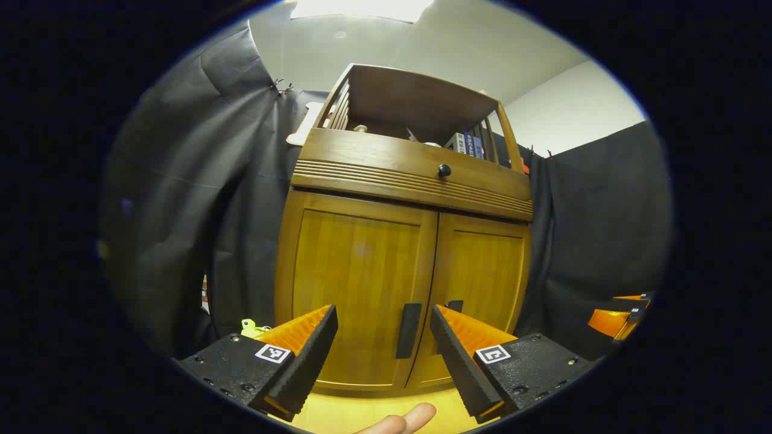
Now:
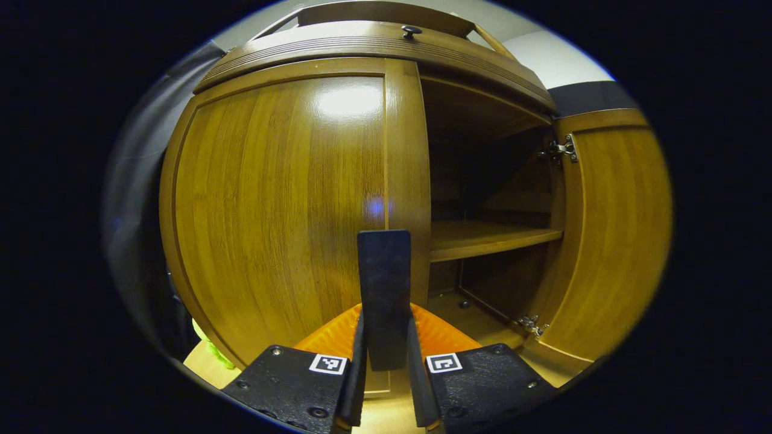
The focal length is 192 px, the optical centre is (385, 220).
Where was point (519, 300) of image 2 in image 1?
hidden
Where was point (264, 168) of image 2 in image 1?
[362, 269]
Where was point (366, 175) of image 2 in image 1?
[407, 278]
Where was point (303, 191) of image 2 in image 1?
[380, 282]
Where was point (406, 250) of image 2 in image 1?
[420, 310]
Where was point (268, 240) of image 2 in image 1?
[360, 300]
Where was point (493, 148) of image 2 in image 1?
hidden
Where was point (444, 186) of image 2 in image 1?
hidden
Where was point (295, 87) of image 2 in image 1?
[378, 225]
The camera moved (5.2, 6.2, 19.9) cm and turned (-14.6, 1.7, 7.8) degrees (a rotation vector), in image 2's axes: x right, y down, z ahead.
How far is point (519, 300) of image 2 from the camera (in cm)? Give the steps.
Same point in image 1: hidden, so can't triangulate
Depth ≈ 31.0 cm
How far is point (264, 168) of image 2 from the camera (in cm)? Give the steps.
Same point in image 1: (362, 269)
Lens distortion: too large to triangulate
Depth ≈ 12.0 cm
